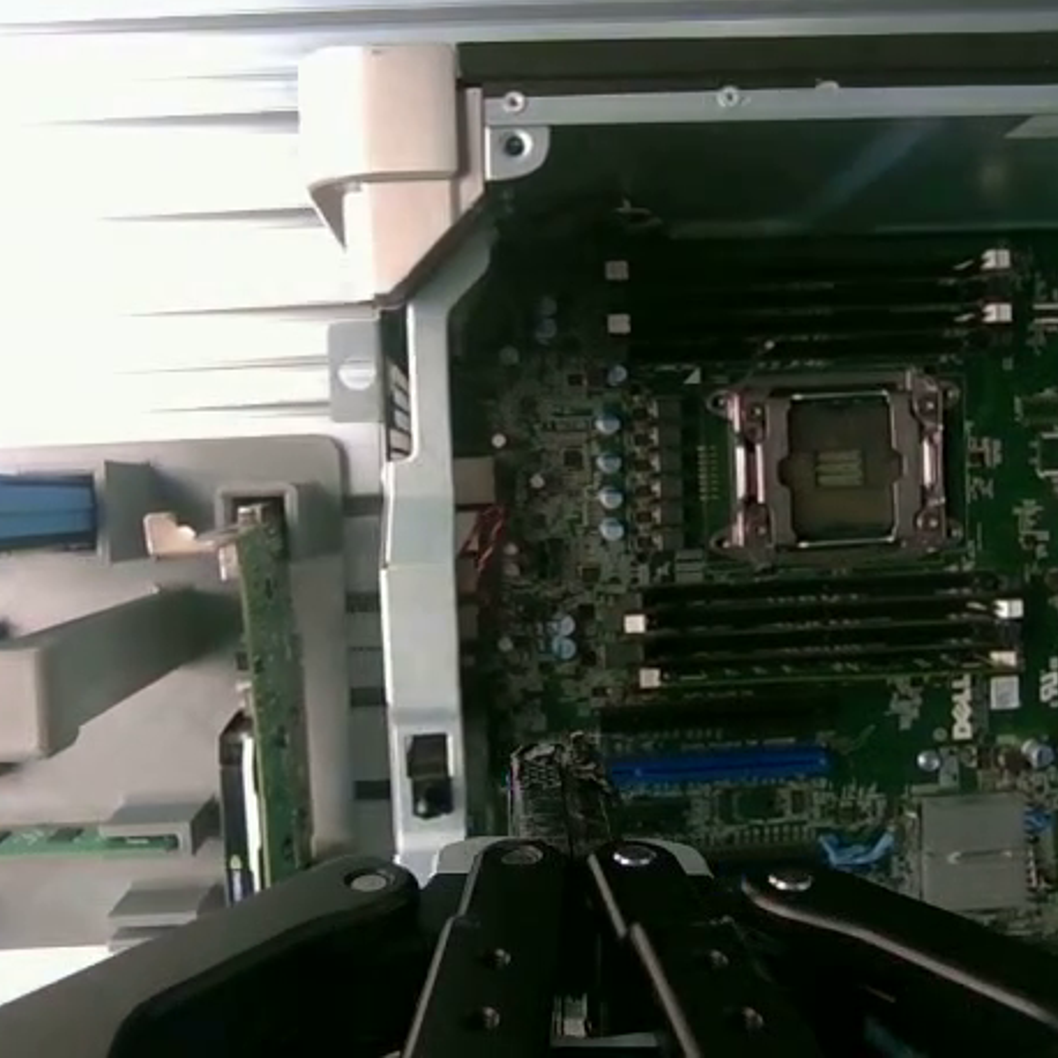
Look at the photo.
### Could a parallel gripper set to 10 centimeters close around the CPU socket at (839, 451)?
yep

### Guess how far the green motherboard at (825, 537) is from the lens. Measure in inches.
The depth is 14 inches.

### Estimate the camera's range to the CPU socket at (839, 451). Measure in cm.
Roughly 36 centimeters.

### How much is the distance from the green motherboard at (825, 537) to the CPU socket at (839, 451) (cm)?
Best guess: 3 centimeters.

